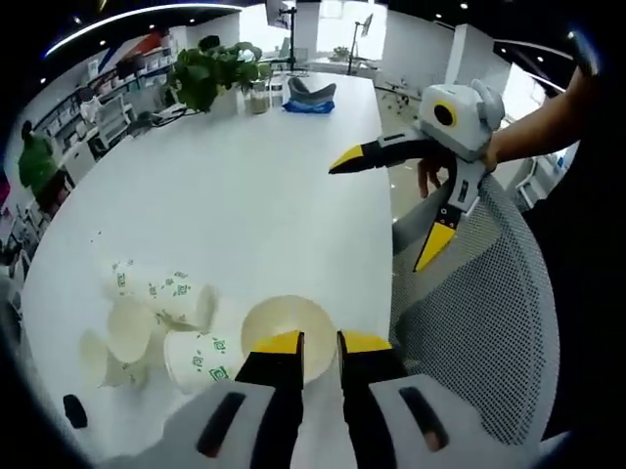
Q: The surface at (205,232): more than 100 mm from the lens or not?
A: yes
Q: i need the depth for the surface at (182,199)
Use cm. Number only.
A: 34.2
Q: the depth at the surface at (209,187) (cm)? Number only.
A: 36.7
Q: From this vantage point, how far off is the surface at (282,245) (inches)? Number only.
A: 11.5
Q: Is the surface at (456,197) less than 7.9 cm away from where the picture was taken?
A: no
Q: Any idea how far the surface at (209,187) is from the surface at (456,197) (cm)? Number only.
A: 40.7
